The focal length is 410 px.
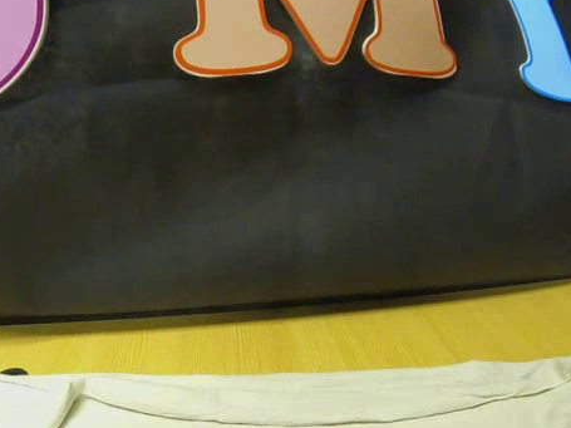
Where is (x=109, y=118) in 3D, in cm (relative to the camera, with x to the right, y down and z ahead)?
(-13.6, -9.5, 29.9)

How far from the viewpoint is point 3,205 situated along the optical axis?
0.294 m

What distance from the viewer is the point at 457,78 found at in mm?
341

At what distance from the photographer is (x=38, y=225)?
1.017 feet

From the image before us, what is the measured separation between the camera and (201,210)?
34.5 cm

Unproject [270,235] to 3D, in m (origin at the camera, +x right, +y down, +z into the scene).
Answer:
(-0.014, 0.022, 0.366)

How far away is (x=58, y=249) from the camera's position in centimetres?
32.2

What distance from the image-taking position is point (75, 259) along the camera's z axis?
32.9 centimetres

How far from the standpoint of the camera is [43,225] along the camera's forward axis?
311 millimetres

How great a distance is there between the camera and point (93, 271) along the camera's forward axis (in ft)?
1.105

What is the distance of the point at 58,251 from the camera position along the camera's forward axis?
0.323 metres
